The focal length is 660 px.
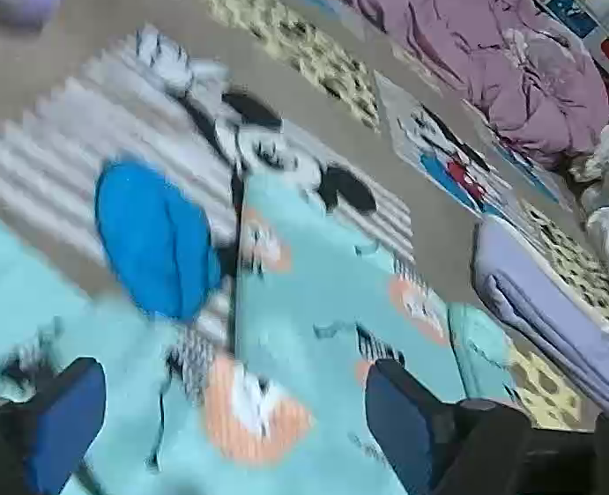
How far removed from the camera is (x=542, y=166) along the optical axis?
1502 mm

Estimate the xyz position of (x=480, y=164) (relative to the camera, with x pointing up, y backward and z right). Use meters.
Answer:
(0.134, -1.046, 0.291)

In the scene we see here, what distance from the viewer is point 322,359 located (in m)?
0.347

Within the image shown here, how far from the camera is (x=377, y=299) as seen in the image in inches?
17.23

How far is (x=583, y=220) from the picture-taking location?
1.378 metres

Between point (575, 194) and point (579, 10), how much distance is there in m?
0.577

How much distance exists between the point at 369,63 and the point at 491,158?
292mm

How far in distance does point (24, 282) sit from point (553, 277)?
62.8 cm

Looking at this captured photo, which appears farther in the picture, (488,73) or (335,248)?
(488,73)

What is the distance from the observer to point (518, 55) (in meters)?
1.522

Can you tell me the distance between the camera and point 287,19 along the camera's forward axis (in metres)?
0.910

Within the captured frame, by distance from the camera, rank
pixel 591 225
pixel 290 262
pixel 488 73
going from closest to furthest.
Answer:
pixel 290 262
pixel 591 225
pixel 488 73

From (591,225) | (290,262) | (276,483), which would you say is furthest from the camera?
(591,225)

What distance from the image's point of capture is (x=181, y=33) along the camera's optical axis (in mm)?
589

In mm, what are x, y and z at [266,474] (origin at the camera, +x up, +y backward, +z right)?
(-90, -248, -14)

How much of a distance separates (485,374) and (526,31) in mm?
1375

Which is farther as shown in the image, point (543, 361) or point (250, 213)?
point (543, 361)

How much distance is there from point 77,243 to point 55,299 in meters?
0.049

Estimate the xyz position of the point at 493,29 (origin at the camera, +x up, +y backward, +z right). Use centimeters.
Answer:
(54.2, -154.6, 48.5)

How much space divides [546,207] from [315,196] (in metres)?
0.836

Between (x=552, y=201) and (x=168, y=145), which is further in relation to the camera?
(x=552, y=201)

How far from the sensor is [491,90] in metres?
1.454

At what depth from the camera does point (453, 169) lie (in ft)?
2.934
